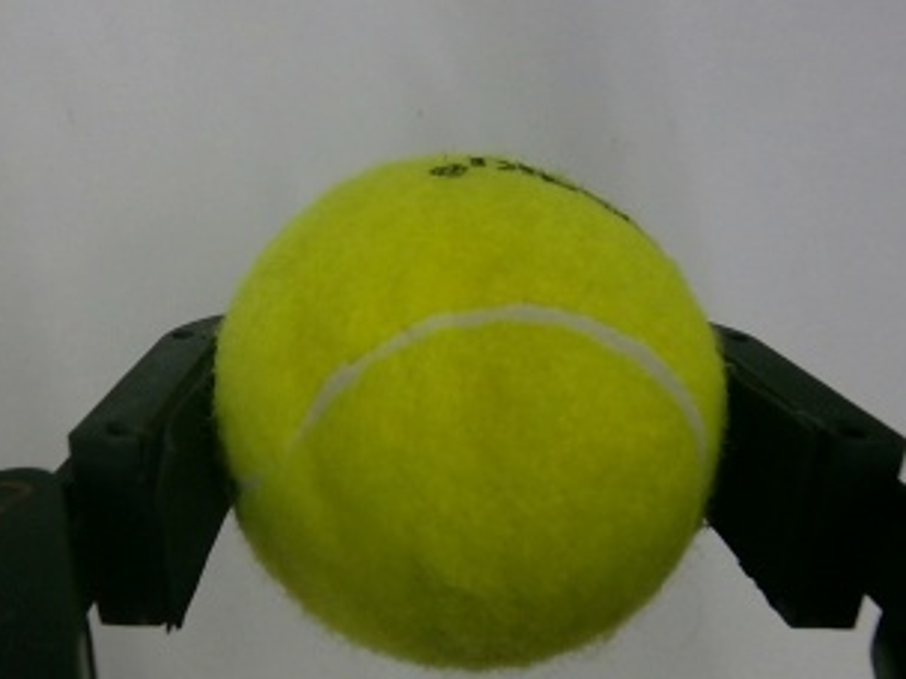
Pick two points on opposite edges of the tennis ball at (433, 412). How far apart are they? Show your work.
Real size ≈ 5.9 cm
Endpoints: (219, 412), (722, 412)
Size in the image = 722 − 219 = 503 px
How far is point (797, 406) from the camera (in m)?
0.073
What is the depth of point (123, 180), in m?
0.179
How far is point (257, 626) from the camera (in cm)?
19.2
